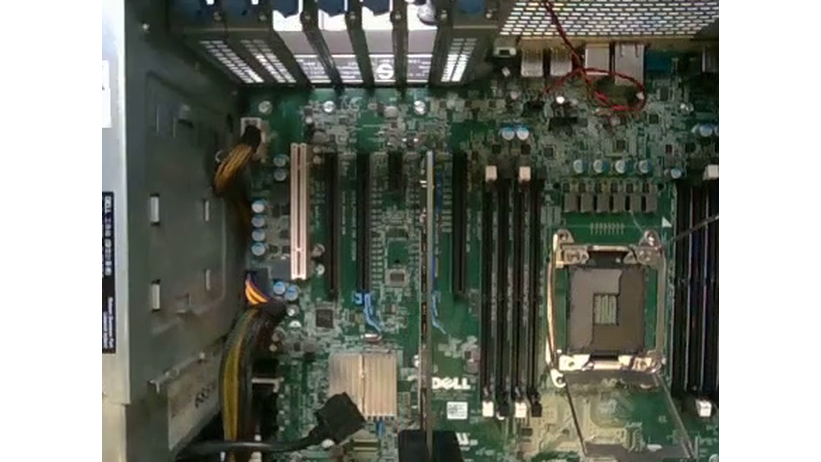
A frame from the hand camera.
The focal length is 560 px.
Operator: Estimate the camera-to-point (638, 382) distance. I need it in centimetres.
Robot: Around 35.4 cm.
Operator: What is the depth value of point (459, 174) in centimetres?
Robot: Around 35.2 cm.
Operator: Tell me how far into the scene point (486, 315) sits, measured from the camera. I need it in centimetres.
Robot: Around 36.0 cm.
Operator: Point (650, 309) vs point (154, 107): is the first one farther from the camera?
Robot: Yes.
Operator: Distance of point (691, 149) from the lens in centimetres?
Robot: Around 36.1 cm.
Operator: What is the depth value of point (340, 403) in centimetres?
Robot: Around 31.4 cm.
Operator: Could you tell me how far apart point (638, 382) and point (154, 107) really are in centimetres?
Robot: Around 31.9 cm.
